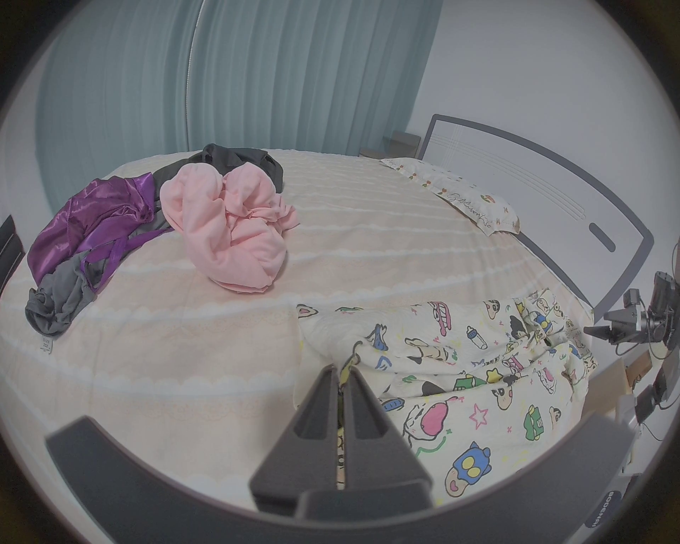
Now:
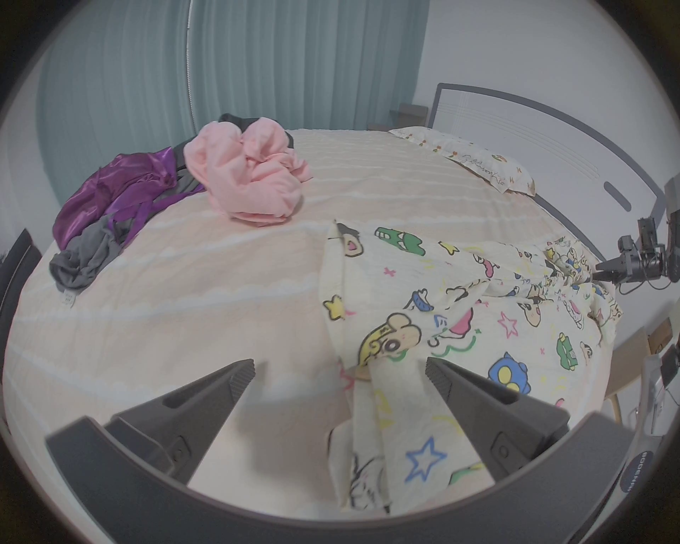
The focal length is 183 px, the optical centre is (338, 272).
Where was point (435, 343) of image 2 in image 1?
[408, 444]
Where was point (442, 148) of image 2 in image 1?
[432, 183]
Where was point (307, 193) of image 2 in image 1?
[292, 248]
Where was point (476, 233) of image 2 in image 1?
[461, 298]
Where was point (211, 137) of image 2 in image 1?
[188, 187]
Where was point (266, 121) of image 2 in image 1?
[251, 169]
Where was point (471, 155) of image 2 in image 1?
[460, 194]
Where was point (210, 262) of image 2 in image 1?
[187, 340]
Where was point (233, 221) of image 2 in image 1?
[211, 282]
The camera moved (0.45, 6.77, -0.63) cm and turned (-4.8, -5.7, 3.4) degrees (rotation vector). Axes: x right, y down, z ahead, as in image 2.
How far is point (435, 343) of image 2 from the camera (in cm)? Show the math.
Same point in image 1: (408, 444)
Lens distortion: too large to triangulate
Depth ≈ 10.6 cm
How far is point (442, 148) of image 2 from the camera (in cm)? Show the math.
Same point in image 1: (432, 183)
Lens distortion: too large to triangulate
Depth ≈ 64.4 cm
